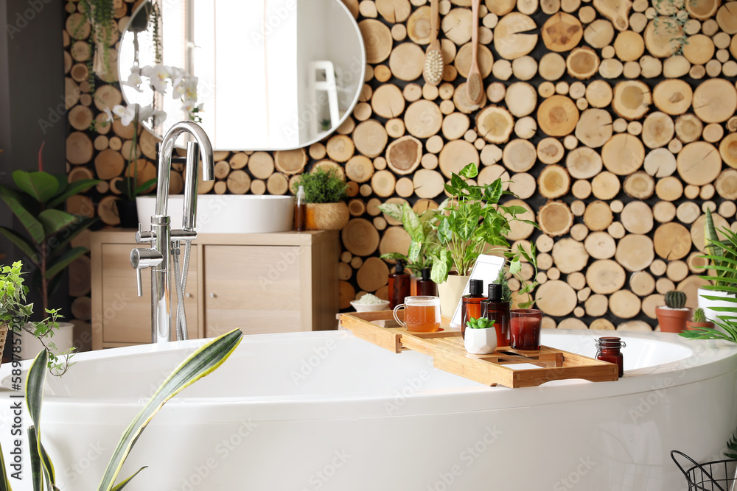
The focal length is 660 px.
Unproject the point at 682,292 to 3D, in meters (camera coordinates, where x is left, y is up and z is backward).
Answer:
(-1.40, -0.21, -2.94)

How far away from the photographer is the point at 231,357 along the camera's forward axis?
73.3 inches

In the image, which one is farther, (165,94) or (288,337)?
(165,94)

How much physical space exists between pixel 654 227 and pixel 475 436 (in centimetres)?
204

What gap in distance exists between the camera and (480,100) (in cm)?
308

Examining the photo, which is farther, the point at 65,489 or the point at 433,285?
the point at 433,285

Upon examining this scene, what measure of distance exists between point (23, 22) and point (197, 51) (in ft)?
2.49

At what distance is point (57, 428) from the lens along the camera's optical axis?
127cm

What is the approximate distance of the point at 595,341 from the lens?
6.68ft

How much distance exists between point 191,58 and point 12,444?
7.72 feet

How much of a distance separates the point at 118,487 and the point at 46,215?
166cm

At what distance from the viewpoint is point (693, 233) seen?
2.98m

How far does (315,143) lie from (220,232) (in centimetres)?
73

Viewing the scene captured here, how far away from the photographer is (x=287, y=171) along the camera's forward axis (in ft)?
10.7

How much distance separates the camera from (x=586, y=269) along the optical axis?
10.1 ft

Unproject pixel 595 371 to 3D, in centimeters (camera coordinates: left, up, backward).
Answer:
(-49, -27, -142)

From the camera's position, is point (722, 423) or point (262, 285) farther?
point (262, 285)

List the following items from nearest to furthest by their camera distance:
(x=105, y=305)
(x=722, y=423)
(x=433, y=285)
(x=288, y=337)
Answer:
(x=722, y=423)
(x=288, y=337)
(x=433, y=285)
(x=105, y=305)

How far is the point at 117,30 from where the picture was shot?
10.6 ft

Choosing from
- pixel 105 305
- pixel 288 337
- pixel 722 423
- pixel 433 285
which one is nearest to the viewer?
pixel 722 423

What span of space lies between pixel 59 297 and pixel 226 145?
1.07 meters

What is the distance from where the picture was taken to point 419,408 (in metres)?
1.32

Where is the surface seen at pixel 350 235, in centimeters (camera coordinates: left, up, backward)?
(9, 5, -324)
